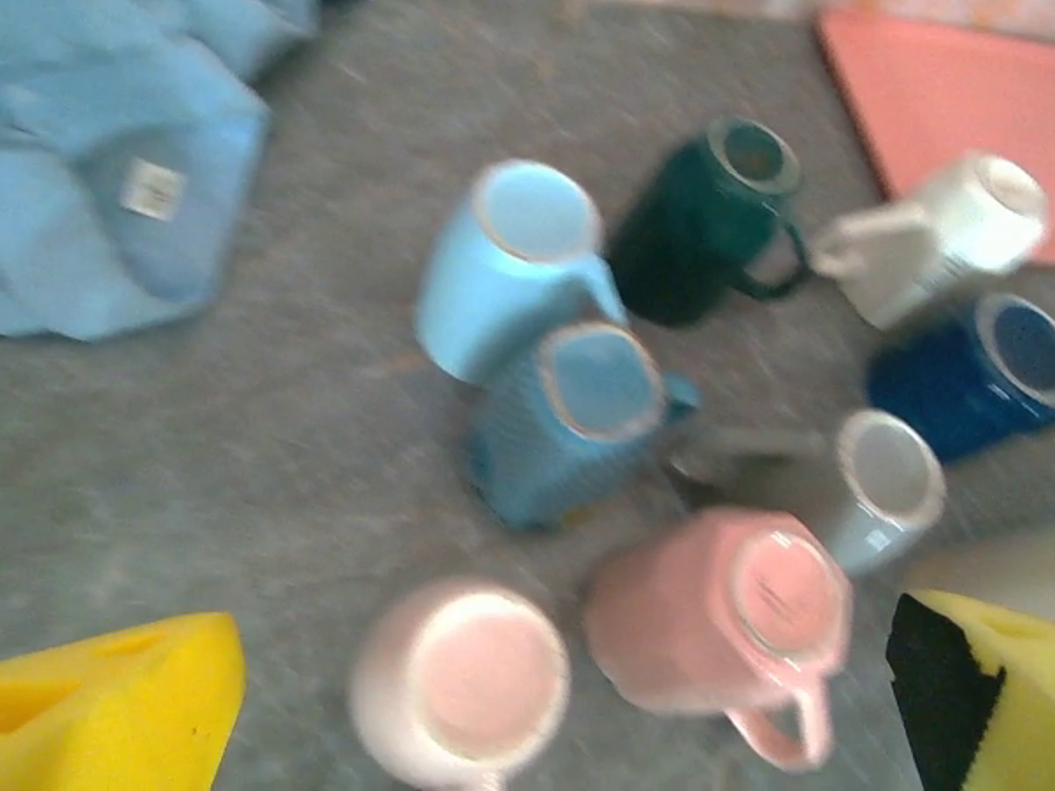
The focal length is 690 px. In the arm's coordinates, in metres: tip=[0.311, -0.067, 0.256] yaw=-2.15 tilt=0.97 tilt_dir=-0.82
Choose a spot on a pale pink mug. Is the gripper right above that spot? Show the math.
Pale pink mug: at (459, 683)
Going straight down, the gripper lands at: (420, 684)
Gap right in the picture ≈ 0.012 m
Gap up in the picture ≈ 0.001 m
Picture right, in the arm's axes = (cos(yaw), sin(yaw)) = (cos(-2.15), sin(-2.15)) = (-0.547, -0.837)
Picture up, in the arm's axes = (-sin(yaw), cos(yaw)) = (0.837, -0.547)
Move = gap right × picture right + gap up × picture up = 0.012 × (-0.547, -0.837) + 0.001 × (0.837, -0.547) = (-0.006, -0.011) m
Target = tip + move = (0.311, -0.067) + (-0.006, -0.011) = (0.305, -0.078) m
Distance to move = √((-0.006)² + (-0.011)²) = 0.013 m
Lined up (within 0.02 m)? 0.013 < 0.02, so yes
